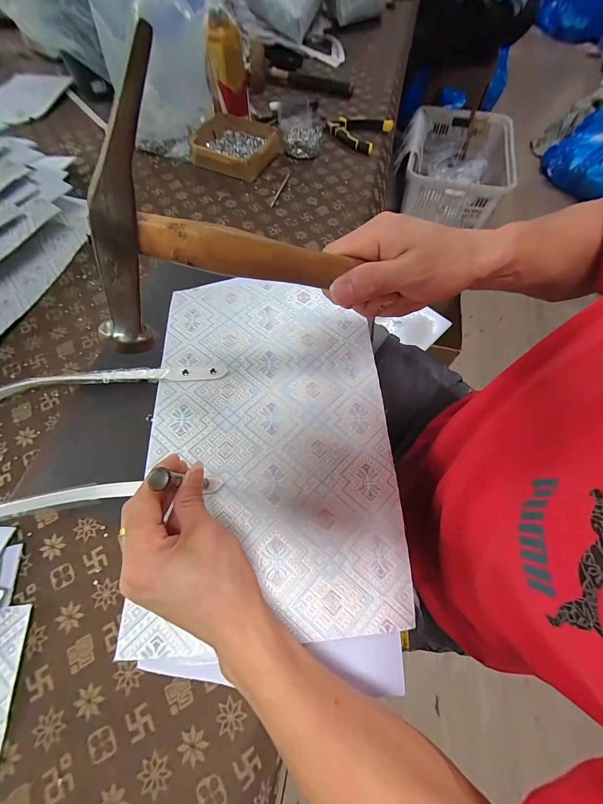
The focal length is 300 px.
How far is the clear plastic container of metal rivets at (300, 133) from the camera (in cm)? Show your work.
Edges: (307, 100), (307, 160)
Actual size ≈ 12.4 cm
Size in the image = 160 - 100 = 60 px
Depth = focal length × actual size / size in the image = 300 × 12.4 / 60 = 62.0 cm
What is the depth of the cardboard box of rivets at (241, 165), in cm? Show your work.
Edges: (195, 133), (275, 158)
Actual size ≈ 15.8 cm
Size in the image = √((275 - 195)² + (158 - 133)²) = 84 px
Depth = focal length × actual size / size in the image = 300 × 15.8 / 84 = 56.4 cm
